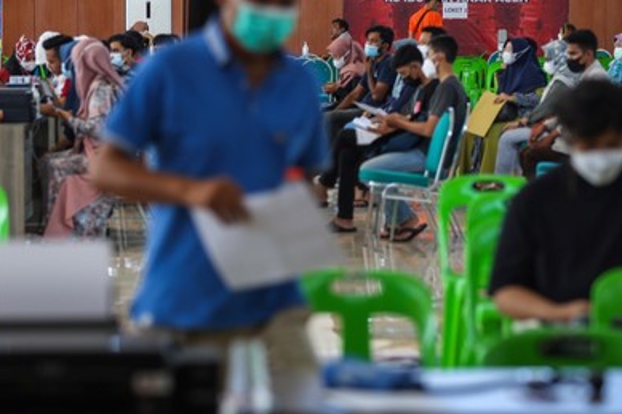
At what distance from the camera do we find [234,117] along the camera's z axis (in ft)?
12.0

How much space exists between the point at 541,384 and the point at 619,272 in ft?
3.92

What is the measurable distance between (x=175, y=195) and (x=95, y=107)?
23.6ft

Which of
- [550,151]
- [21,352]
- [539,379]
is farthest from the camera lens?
[550,151]

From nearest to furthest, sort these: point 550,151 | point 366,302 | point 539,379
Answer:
point 539,379, point 366,302, point 550,151

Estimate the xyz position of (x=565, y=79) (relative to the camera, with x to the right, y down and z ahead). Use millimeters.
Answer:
(1565, -788, 11523)

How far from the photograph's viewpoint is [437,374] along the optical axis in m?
3.65

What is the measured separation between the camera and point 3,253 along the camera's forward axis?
3.04 metres

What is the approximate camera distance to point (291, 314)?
3.69m

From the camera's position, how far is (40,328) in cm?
301

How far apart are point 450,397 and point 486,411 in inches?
7.1

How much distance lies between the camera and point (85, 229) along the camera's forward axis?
1054cm

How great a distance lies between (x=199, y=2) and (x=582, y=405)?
21516mm

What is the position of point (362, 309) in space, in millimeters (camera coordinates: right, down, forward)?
(126, 252, 4606)

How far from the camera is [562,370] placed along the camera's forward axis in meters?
3.78

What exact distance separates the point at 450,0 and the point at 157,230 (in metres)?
20.5

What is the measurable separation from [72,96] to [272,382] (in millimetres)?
9296

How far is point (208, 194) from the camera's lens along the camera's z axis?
11.3ft

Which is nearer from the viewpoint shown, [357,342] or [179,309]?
[179,309]

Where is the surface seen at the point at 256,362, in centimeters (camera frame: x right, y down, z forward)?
(-10, 28, 339)

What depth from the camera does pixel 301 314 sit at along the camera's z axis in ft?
12.1

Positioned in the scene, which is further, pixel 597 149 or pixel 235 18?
pixel 597 149
